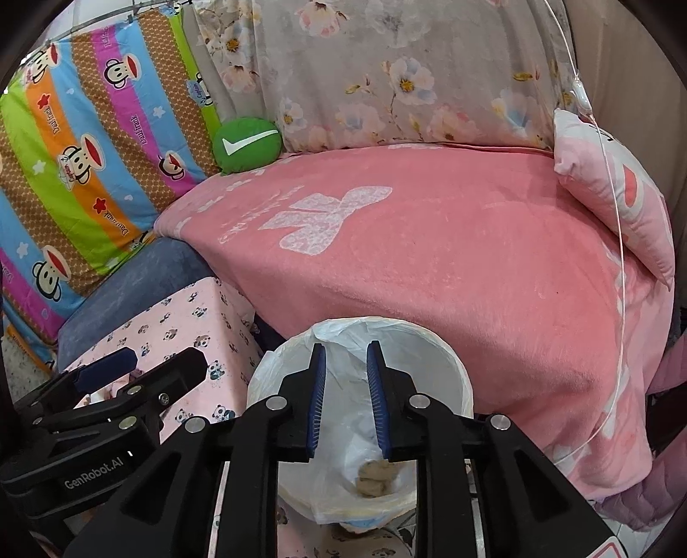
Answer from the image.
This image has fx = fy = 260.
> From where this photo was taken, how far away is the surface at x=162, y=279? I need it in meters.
It's 0.71 meters away.
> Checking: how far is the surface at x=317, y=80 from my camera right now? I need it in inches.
Close to 30 inches.
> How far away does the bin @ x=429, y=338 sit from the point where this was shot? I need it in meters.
0.29 meters, roughly.
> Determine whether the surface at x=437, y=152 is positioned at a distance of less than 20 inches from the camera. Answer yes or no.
no
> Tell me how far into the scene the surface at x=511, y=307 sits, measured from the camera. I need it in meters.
Roughly 0.27 meters.
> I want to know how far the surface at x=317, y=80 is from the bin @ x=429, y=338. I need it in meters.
The distance is about 0.98 meters.
